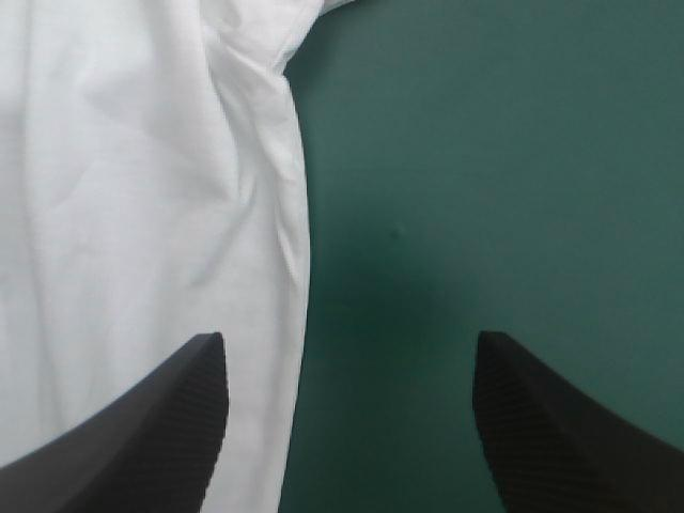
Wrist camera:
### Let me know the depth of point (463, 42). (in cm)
about 22.0 cm

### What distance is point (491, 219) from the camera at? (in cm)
about 21.7 cm

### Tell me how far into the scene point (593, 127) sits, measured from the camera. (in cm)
about 21.7 cm

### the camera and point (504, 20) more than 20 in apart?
no

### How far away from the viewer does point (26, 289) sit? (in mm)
about 220 mm

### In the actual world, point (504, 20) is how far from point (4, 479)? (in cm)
about 22.3 cm

